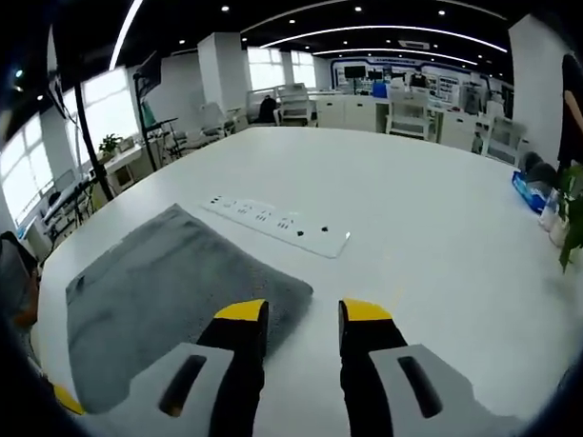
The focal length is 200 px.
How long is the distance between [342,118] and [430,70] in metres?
5.260

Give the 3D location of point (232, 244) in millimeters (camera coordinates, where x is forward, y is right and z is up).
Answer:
(265, -79, -35)

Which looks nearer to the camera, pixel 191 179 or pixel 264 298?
pixel 264 298

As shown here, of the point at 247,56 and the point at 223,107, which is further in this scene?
the point at 247,56

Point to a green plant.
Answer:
(577, 218)

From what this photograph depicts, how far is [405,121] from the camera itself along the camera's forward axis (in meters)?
1.783

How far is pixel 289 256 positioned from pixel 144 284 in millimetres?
211

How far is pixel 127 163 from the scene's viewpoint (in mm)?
1502

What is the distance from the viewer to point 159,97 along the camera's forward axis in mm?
3108

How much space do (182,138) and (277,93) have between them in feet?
5.817

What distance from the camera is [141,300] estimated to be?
194mm

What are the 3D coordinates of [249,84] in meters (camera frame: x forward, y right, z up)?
(4.110, -1.076, 3.304)

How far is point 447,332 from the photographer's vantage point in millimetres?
124

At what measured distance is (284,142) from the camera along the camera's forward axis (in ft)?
2.125

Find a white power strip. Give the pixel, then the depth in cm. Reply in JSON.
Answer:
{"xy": [278, 223], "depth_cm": 29.5}

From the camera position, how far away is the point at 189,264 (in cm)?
24.4

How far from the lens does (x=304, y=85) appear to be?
2.248 metres

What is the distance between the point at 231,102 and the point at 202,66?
1.188m
